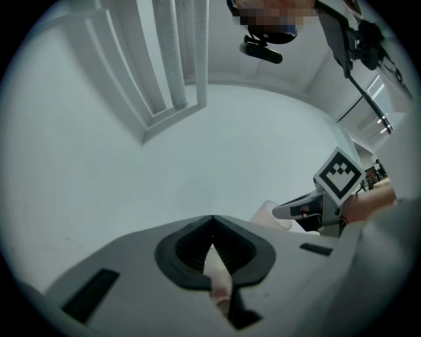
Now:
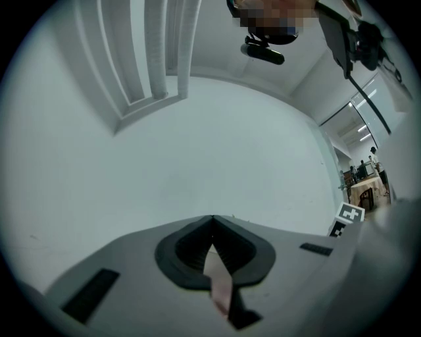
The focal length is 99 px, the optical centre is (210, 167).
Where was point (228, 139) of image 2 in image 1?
[249, 144]
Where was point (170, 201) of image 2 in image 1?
[198, 203]
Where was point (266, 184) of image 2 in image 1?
[287, 186]
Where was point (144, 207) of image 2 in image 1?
[174, 210]
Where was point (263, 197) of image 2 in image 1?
[285, 199]
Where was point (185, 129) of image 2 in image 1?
[208, 137]
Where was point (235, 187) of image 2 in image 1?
[258, 190]
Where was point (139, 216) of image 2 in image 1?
[170, 217]
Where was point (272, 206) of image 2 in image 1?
hidden
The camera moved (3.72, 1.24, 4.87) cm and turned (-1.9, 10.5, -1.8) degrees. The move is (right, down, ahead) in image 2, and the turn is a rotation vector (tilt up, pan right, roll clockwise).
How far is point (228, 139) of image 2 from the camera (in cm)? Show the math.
Same point in image 1: (249, 144)
Lens distortion: small
Corrected for the turn = (249, 144) rotated by (1.9, -10.5, 1.8) degrees = (230, 143)
Parallax in y = 143 − 139 = 4 px, too small to triangulate
Depth by eye ≈ 69.5 cm
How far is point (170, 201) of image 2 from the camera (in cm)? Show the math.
Same point in image 1: (198, 203)
Lens distortion: small
Corrected for the turn = (198, 203) rotated by (1.9, -10.5, 1.8) degrees = (178, 200)
Parallax in x = 178 − 170 = 8 px, too small to triangulate
Depth by eye ≈ 48.6 cm
